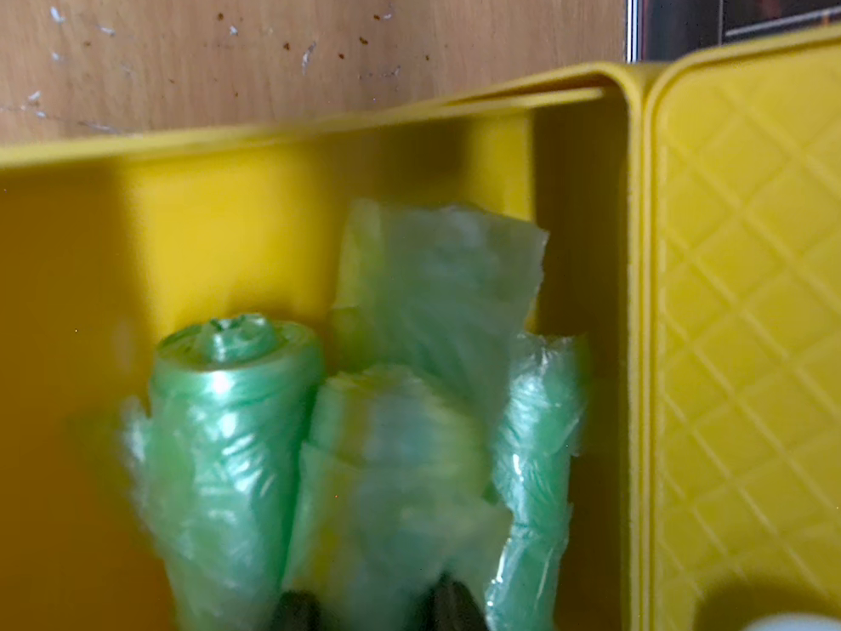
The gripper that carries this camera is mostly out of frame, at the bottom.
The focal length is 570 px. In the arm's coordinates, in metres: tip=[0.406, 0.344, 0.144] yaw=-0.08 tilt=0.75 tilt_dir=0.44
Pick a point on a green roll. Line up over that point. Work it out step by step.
Green roll: at (379, 459)
Going straight down, the gripper lands at: (361, 618)
Error right in the picture ≈ 0.002 m
Error up in the picture ≈ 0.026 m
Picture right, in the arm's axes = (cos(yaw), sin(yaw)) = (cos(-0.08), sin(-0.08)) = (0.997, -0.080)
Picture up, in the arm's axes = (-sin(yaw), cos(yaw)) = (0.080, 0.997)
Move = error right · picture right + error up · picture up = 0.002 · (0.997, -0.080) + 0.026 · (0.080, 0.997) = (0.004, 0.026) m
Goal = tip + move = (0.406, 0.344) + (0.004, 0.026) = (0.410, 0.370) m
Length of the move = √(0.004² + 0.026²) = 0.026 m
Lined up before moving (within 0.02 m)? 0.026 ≥ 0.02, so no
